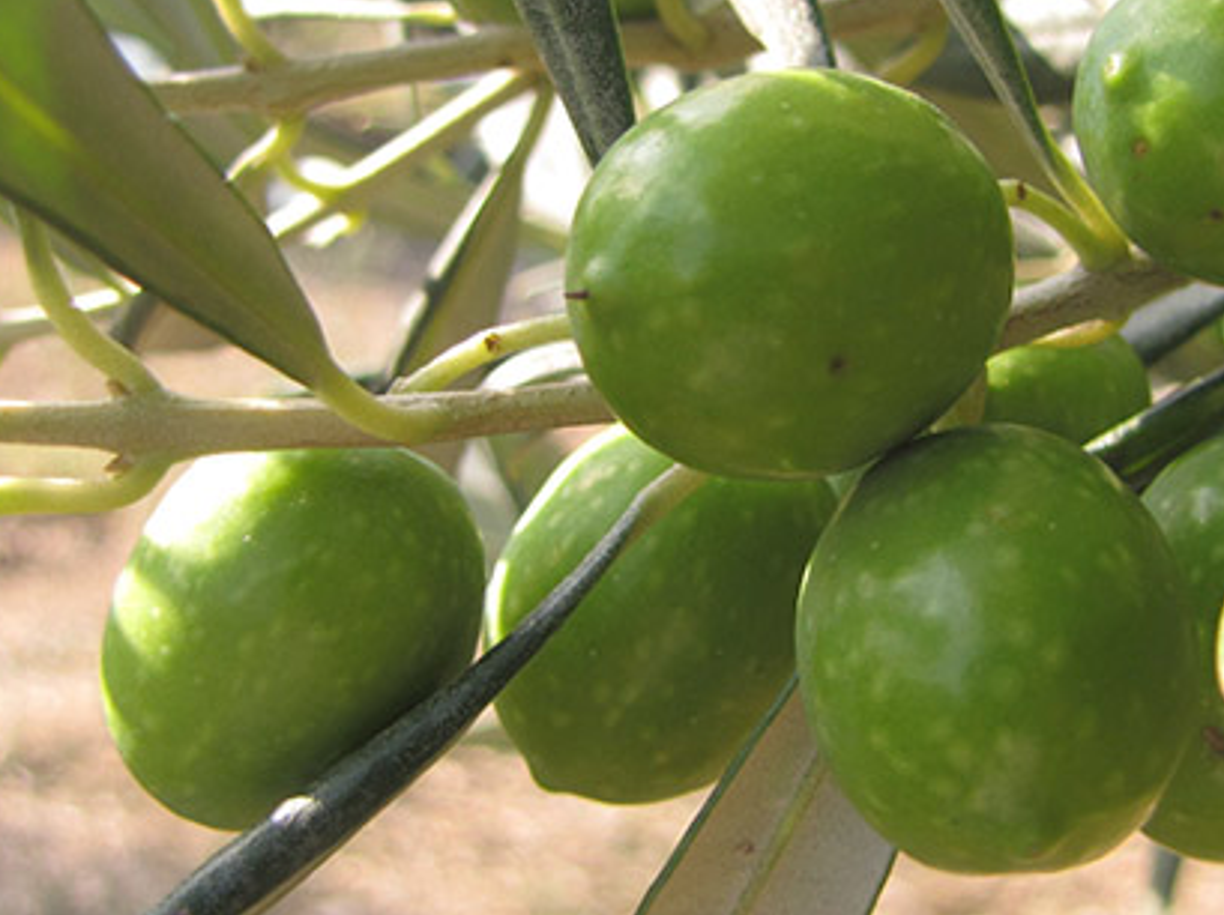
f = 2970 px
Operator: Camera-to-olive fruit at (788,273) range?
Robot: 13.6 cm
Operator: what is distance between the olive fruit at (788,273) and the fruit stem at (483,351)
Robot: 2.1 cm
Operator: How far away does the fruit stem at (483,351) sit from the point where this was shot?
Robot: 15.0 cm
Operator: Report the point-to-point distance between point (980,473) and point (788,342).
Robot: 1.2 cm
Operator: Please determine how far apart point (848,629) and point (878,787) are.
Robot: 0.8 cm
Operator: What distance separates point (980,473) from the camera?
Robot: 14.1 cm
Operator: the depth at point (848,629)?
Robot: 14.2 cm
